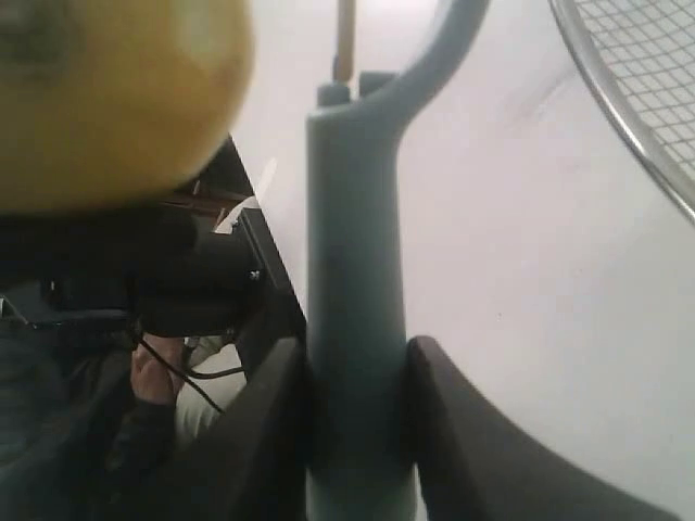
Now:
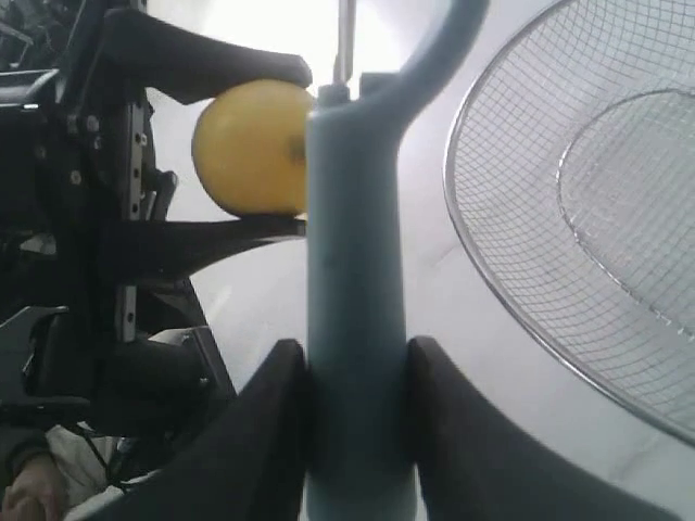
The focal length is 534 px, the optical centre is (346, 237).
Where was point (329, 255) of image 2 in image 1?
moved
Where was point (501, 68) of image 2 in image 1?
out of view
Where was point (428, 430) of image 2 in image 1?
on the gripper
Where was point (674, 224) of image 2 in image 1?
out of view
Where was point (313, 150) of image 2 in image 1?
moved
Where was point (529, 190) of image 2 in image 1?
out of view
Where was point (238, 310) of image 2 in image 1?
[286, 187]
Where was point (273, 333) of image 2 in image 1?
hidden
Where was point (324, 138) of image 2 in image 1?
moved
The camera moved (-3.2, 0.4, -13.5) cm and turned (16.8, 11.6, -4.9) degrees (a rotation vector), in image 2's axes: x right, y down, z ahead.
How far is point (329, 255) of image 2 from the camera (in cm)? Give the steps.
Match in image 1: it moved, so can't triangulate
Depth by eye ~ 10.4 cm
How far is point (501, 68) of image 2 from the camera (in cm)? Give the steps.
Match in image 1: out of view, so can't triangulate
Depth by eye ~ 35.5 cm
